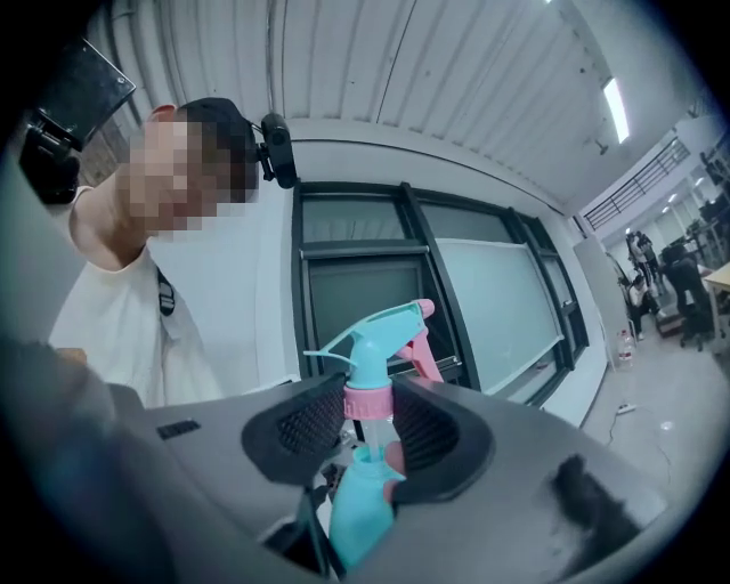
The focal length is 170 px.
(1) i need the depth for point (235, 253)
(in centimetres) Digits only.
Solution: 59.2
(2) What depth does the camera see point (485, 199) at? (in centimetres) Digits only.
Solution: 173.2
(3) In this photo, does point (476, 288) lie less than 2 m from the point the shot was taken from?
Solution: yep
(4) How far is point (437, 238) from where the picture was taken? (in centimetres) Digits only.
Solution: 139.6
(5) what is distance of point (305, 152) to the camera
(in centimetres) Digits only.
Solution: 99.8
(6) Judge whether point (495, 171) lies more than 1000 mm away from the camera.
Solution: yep
